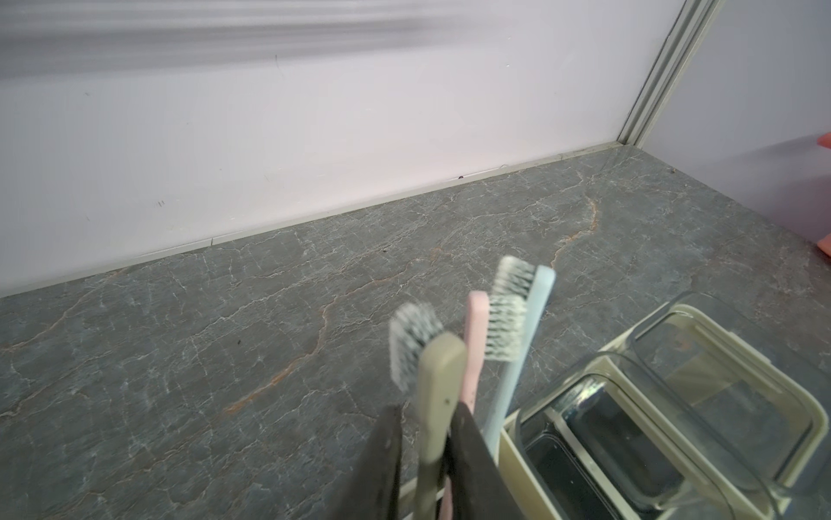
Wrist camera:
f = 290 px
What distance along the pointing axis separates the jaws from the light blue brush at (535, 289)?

1.0 cm.

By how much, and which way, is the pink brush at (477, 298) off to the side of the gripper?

Right: 1.6 cm.

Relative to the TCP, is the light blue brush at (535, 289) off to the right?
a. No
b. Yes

b.

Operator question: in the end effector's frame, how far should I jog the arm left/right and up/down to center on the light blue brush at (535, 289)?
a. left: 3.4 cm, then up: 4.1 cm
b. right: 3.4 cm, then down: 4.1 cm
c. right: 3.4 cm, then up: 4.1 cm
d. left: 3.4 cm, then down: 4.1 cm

c.

